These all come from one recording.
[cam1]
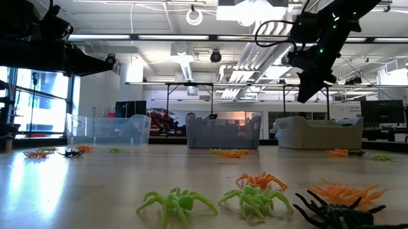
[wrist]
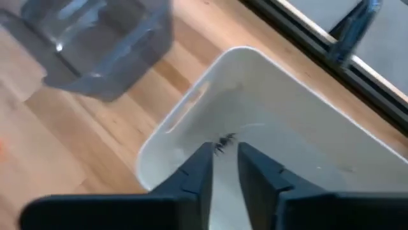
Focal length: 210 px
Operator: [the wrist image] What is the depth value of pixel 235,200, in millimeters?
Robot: 226 mm
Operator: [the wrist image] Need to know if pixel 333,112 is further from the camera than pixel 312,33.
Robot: No
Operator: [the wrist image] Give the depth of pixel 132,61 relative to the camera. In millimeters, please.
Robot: 201 mm
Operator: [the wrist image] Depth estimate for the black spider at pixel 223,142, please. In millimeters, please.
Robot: 236 mm
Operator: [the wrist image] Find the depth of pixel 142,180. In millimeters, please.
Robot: 151 mm
